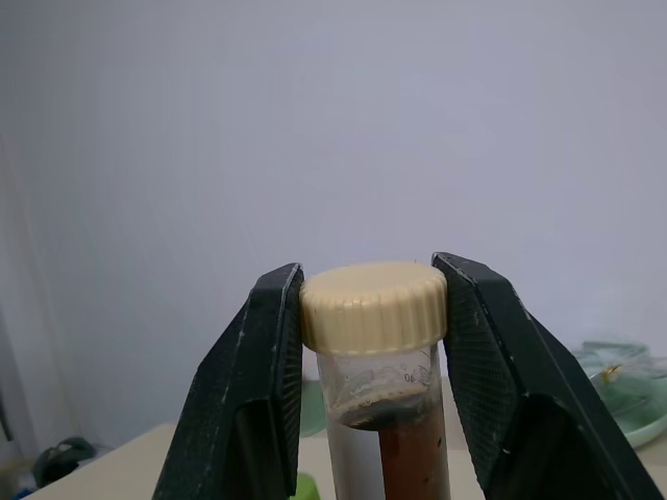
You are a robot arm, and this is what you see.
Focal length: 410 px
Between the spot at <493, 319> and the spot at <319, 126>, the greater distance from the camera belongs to the spot at <319, 126>.
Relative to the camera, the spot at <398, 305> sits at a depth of 7.5 cm.
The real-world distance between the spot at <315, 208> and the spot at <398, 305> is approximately 68.6 cm.
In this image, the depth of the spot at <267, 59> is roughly 75.7 cm.
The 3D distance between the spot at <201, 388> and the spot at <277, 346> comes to 1.3 cm.
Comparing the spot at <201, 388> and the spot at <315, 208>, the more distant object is the spot at <315, 208>.
